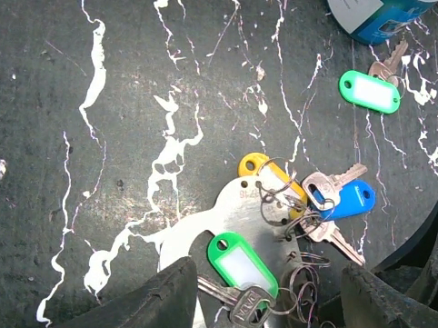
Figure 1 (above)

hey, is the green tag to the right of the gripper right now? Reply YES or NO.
YES.
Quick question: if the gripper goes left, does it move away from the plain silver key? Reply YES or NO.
YES.
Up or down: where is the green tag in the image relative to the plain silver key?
Up.
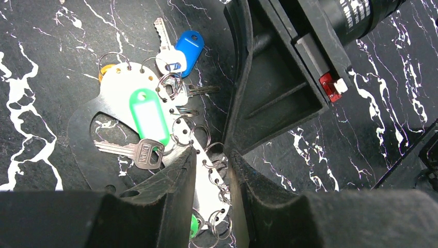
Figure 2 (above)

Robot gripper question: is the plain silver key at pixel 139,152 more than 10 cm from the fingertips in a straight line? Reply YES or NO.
NO.
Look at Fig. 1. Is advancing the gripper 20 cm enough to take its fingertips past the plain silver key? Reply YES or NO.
YES.
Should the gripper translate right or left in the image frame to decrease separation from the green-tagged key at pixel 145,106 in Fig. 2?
Left.
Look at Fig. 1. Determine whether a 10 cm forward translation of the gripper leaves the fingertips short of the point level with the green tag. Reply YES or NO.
YES.
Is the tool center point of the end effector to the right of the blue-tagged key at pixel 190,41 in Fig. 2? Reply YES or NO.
YES.
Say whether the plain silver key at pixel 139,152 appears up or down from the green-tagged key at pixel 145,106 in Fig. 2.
Down.
